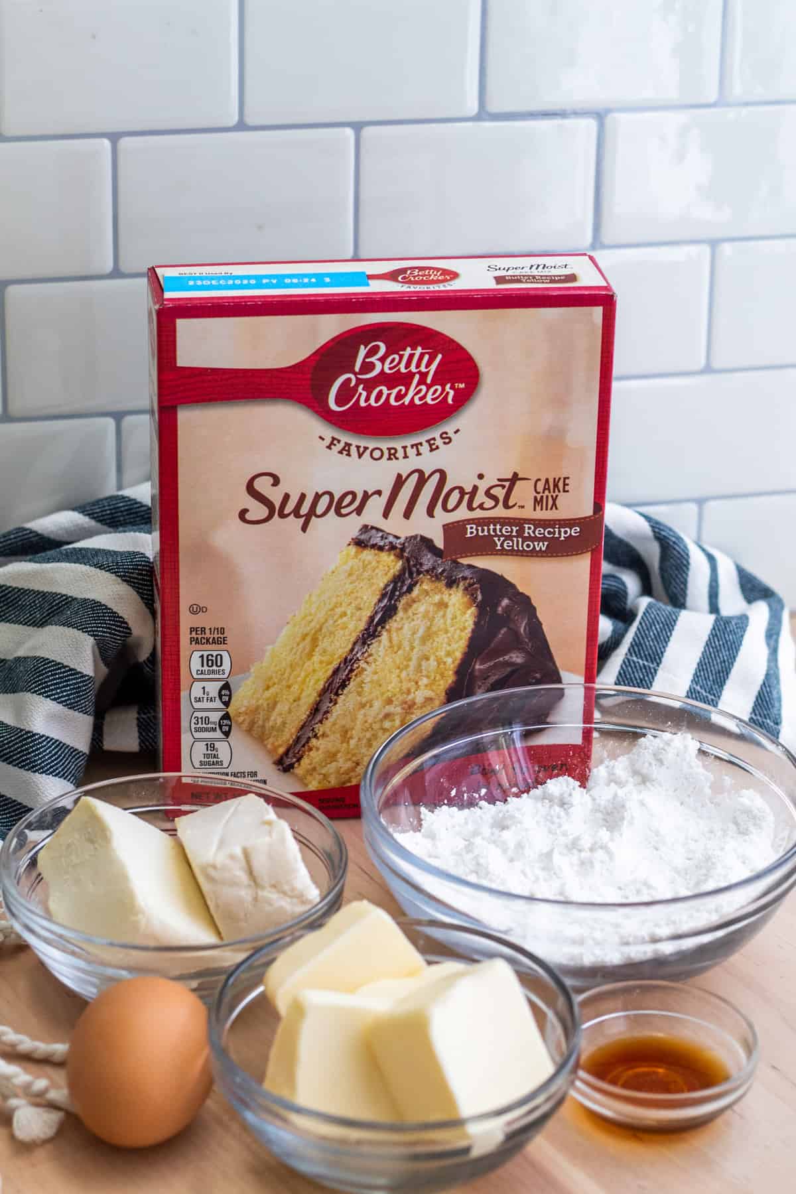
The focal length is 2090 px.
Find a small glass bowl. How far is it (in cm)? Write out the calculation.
Location: (676, 1023)
Edges: (584, 1045), (755, 1059)
Apparent span = √((755 - 584)² + (1059 - 1045)²) = 172 px
Physical span ≈ 5.0 cm
Depth = focal length · physical span / apparent span = 2090 · 5.0 / 172 = 60.8 cm
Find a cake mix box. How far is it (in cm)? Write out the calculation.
Location: (369, 503)
Edges: (245, 780), (483, 259)
Apparent span = √((483 - 245)² + (780 - 259)²) = 573 px
Physical span ≈ 18.8 cm
Depth = focal length · physical span / apparent span = 2090 · 18.8 / 573 = 68.6 cm
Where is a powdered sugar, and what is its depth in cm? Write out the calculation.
Location: (609, 831)
Edges: (412, 849), (773, 817)
Apparent span = √((773 - 412)² + (849 - 817)²) = 362 px
Physical span ≈ 11.7 cm
Depth = focal length · physical span / apparent span = 2090 · 11.7 / 362 = 67.5 cm
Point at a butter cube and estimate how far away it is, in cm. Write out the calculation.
Location: (461, 1045)
Edges: (382, 1071), (534, 1021)
Apparent span = √((534 - 382)² + (1071 - 1021)²) = 160 px
Physical span ≈ 4.1 cm
Depth = focal length · physical span / apparent span = 2090 · 4.1 / 160 = 53.6 cm
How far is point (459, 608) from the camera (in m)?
0.701
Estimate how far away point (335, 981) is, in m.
0.557
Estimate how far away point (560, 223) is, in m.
0.818
